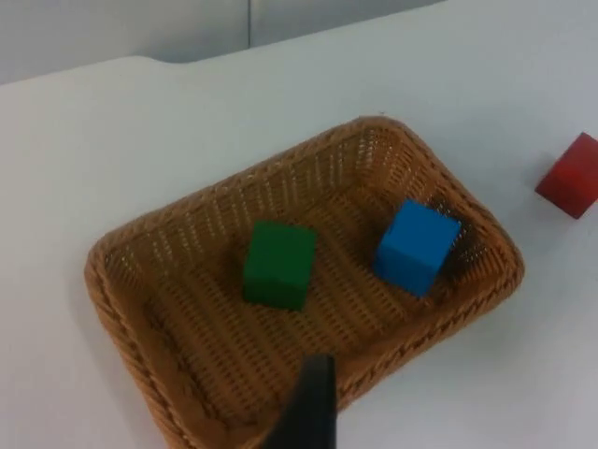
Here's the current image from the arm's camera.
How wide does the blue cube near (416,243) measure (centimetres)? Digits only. 4.8
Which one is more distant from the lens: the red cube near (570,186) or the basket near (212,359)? red cube
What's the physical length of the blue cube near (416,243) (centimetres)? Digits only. 6.7
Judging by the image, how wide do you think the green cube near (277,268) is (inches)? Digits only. 1.8
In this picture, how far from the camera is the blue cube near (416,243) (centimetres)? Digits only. 44.0
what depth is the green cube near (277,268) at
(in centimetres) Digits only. 41.9
